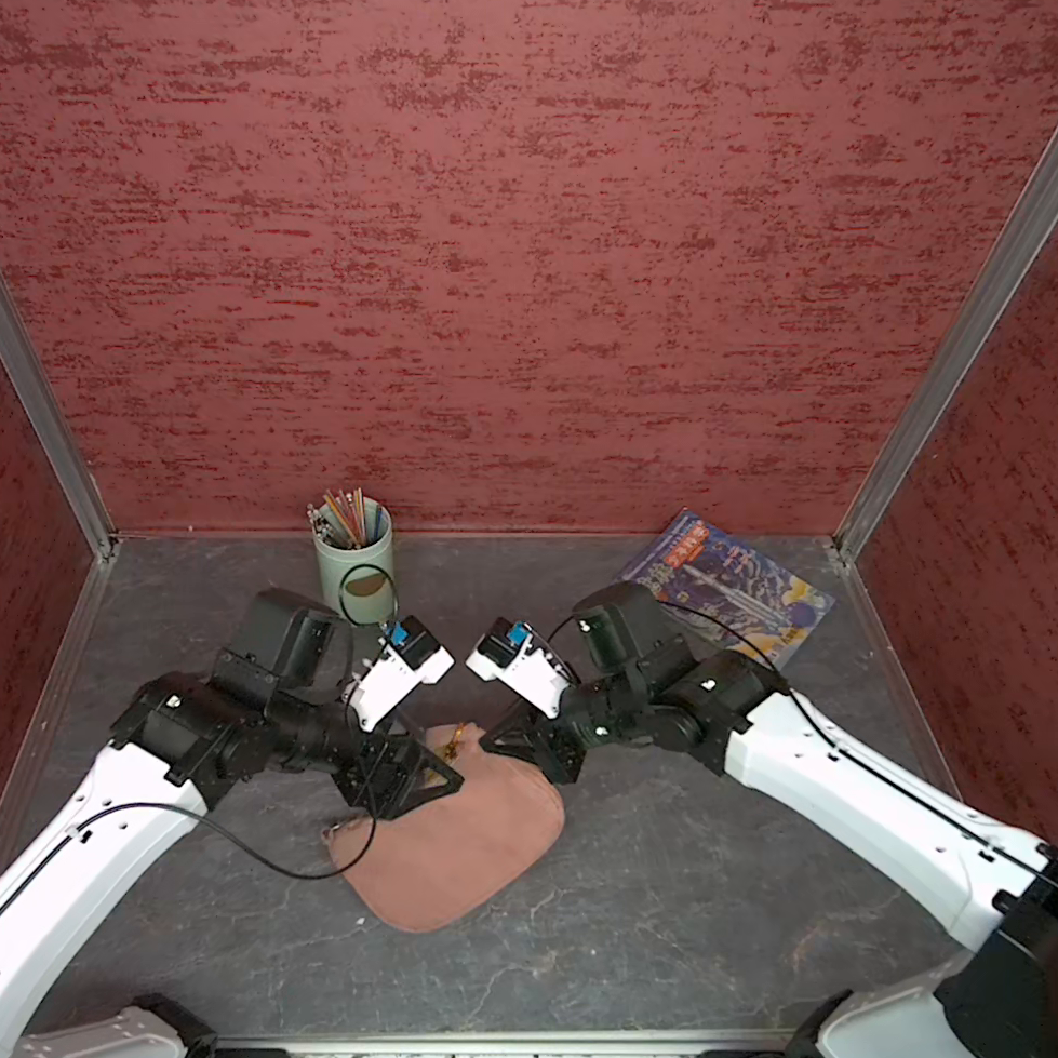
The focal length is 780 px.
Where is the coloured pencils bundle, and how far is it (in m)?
(340, 512), 1.065 m
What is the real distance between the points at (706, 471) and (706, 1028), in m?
0.747
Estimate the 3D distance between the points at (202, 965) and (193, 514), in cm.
67.6
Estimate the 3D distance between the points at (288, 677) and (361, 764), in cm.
9.9
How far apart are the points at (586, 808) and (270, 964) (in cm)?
39.9
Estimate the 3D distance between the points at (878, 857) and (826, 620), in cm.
71.4
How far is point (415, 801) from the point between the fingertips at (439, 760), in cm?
6.8
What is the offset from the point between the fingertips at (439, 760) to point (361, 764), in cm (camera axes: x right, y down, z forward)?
-6.1, -1.3, -8.4
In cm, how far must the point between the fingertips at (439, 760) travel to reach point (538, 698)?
10.5
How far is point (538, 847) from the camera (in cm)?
79.6
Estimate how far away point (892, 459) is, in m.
1.123
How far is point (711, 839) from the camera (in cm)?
92.8
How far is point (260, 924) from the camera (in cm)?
85.8
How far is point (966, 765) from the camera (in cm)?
100.8
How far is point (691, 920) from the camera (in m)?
0.872
